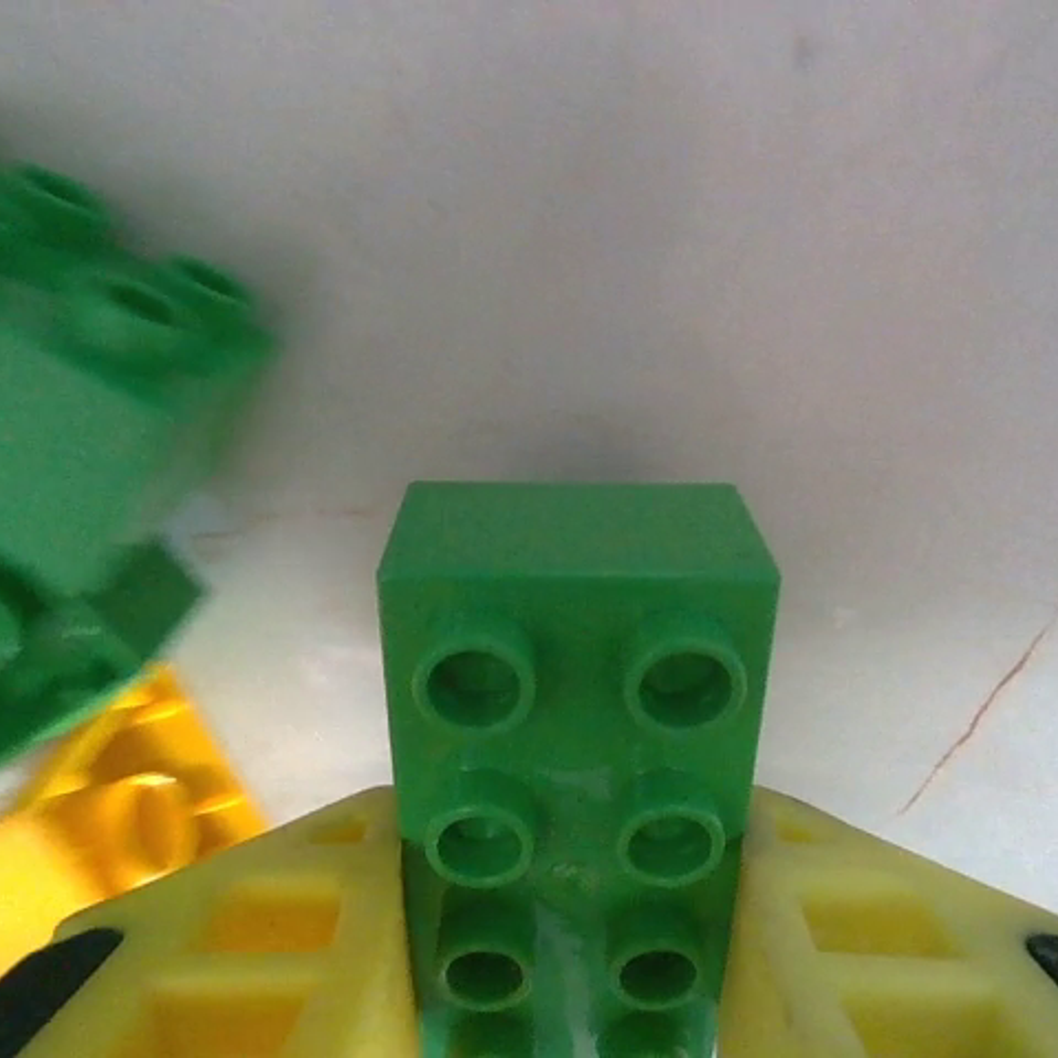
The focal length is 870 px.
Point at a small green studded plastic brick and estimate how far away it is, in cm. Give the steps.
Position in the image: (576, 629)
Opposite edges: (395, 770), (752, 770)
Apparent span = 752 − 395 = 357 px
Actual span ≈ 3.1 cm
Distance from the camera = focal length × actual span / apparent span = 870 × 3.1 / 357 = 7.6 cm
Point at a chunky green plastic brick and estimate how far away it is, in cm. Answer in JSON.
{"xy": [51, 375], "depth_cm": 6.7}
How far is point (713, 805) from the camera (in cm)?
7.6
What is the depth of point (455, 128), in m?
0.089
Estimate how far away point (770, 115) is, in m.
0.089
